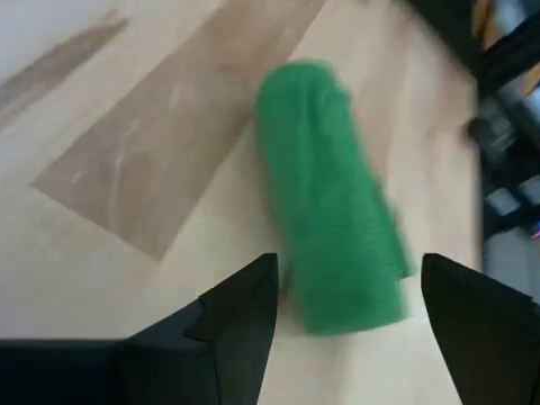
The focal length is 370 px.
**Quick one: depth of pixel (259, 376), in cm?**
Approximately 8.4 cm

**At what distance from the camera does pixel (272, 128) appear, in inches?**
Approximately 6.0 in

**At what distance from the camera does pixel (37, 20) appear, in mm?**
Approximately 136 mm

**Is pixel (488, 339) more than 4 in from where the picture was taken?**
No

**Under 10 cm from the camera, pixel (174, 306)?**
No

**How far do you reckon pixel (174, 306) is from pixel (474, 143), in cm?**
Approximately 31.0 cm

